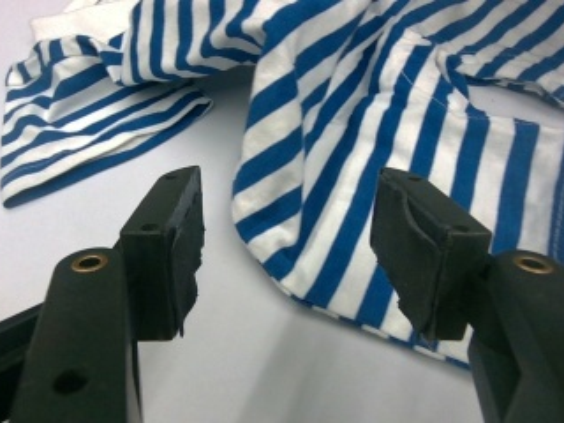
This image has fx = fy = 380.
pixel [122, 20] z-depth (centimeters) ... 25.6
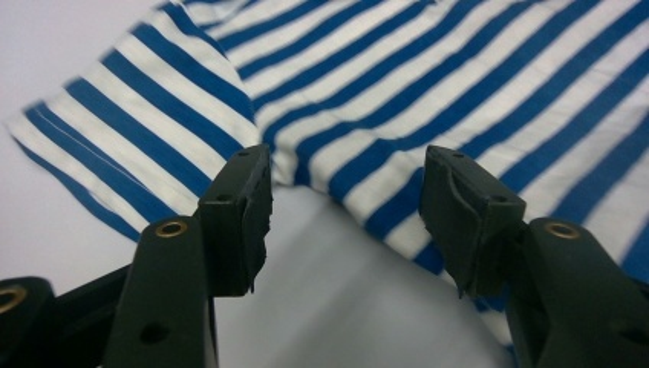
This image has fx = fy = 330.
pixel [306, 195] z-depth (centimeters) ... 12.6
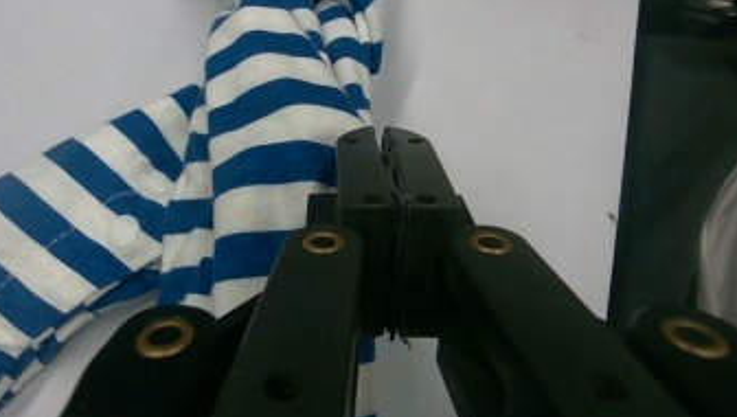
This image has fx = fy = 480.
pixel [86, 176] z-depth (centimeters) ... 13.7
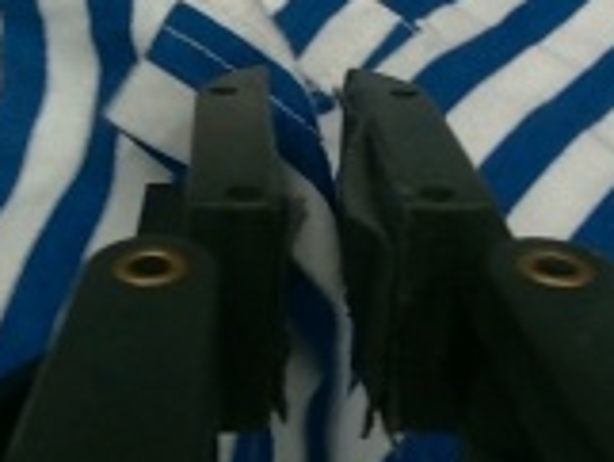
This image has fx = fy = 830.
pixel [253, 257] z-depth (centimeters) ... 8.3
